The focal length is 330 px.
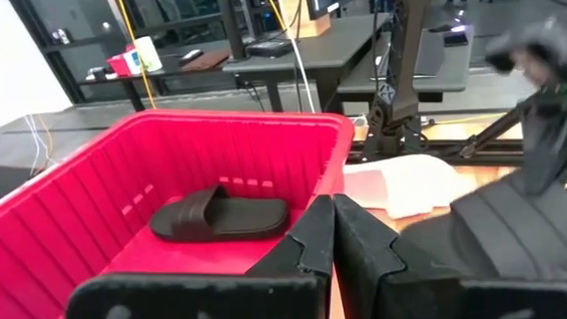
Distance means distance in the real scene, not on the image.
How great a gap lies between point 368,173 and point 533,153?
0.314 m

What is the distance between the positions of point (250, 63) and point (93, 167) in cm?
71.2

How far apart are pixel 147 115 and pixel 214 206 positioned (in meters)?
0.227

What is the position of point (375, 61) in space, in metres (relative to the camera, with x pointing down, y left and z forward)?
(-0.328, -0.308, 1.073)

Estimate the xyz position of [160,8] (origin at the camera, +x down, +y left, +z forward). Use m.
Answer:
(-1.827, 1.483, 3.939)

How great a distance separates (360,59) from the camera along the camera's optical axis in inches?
44.57

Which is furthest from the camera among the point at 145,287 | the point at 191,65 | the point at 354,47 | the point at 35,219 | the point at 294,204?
the point at 191,65

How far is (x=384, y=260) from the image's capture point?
0.209 feet

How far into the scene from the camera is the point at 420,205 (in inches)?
21.73

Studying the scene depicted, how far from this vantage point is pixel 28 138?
4.038 meters

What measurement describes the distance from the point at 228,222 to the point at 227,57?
173.9 cm

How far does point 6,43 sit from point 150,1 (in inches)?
77.47

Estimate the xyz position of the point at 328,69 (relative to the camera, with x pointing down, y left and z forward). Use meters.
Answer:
(-0.282, -0.141, 1.012)

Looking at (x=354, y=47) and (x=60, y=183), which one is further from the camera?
(x=354, y=47)

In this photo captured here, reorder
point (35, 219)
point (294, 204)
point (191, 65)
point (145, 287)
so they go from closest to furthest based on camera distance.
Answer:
point (145, 287), point (35, 219), point (294, 204), point (191, 65)

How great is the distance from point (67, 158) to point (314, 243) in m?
0.589

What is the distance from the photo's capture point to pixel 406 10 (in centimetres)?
49.5

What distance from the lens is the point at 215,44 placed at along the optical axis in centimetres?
255.6

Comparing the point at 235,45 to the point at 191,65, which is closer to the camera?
the point at 235,45

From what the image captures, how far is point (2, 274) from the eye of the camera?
0.450 m

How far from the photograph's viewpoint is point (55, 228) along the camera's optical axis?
1.682 ft

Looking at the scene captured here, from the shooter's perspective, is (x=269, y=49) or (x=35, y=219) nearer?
(x=35, y=219)

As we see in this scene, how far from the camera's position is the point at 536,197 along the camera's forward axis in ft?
0.822
